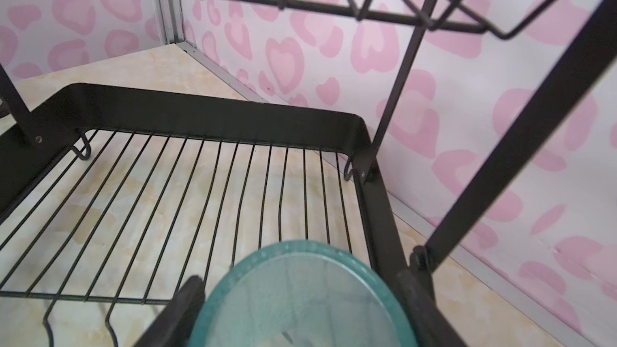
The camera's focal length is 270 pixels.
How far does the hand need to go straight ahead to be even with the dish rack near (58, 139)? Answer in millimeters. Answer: About 156 millimeters along the axis.
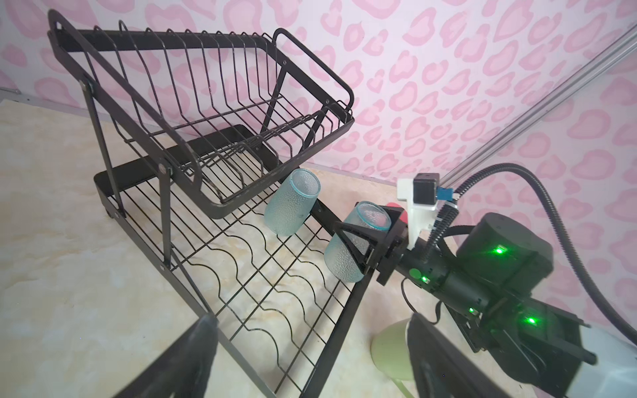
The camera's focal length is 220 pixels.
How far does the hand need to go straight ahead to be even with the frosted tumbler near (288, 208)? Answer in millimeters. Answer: About 277 millimeters along the axis.
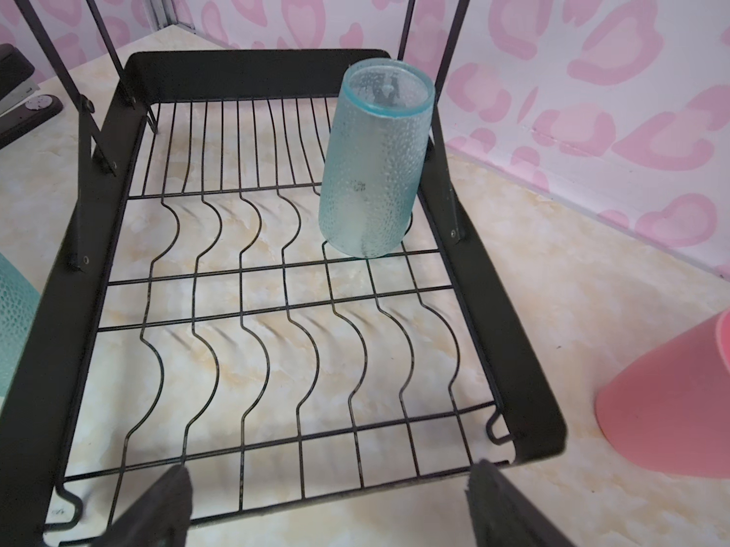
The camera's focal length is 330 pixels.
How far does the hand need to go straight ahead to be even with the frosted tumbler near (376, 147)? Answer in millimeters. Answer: About 160 millimeters along the axis.
